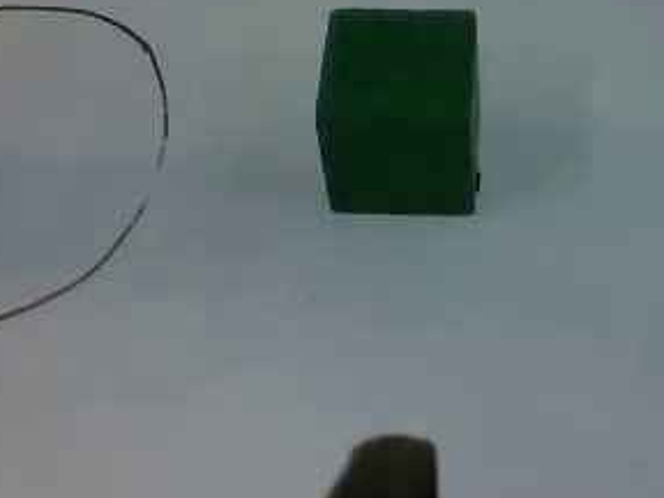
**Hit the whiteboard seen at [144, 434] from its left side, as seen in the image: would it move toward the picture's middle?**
yes

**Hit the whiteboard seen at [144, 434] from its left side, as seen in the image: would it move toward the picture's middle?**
yes

